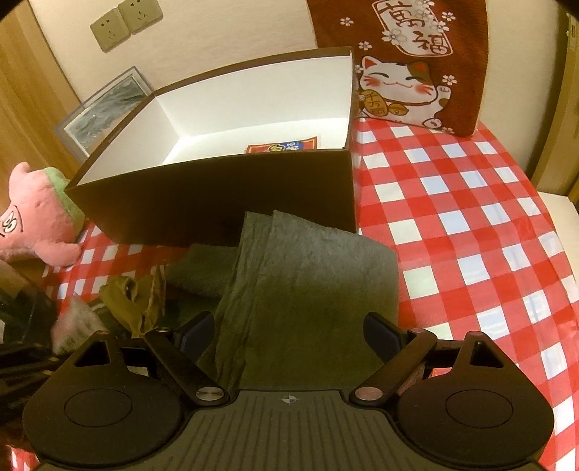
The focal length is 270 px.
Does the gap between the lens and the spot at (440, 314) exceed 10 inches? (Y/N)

N

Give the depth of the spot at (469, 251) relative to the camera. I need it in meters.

0.21 meters

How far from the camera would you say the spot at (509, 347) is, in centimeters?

16 centimeters

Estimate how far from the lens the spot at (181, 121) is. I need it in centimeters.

42 centimeters

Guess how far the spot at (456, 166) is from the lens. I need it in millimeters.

271 millimeters

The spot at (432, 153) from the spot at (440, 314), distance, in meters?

0.21 meters

